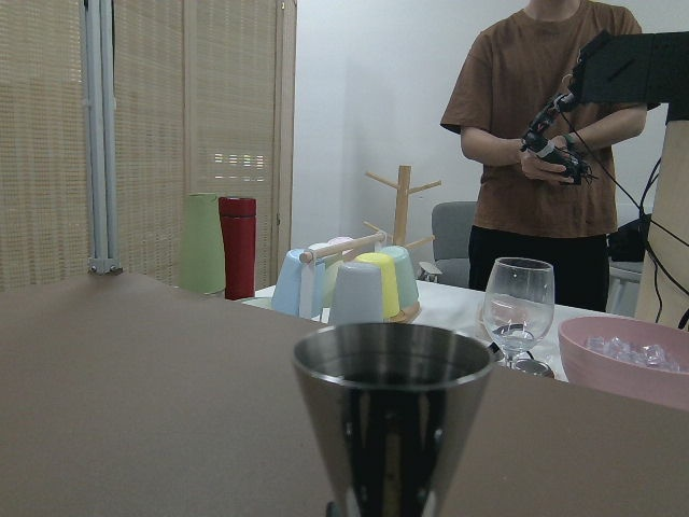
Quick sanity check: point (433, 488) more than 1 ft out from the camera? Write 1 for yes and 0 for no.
0
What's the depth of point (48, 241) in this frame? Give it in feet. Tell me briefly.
3.9 ft or so.
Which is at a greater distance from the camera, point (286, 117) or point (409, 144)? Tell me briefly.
Point (409, 144) sits farther back.
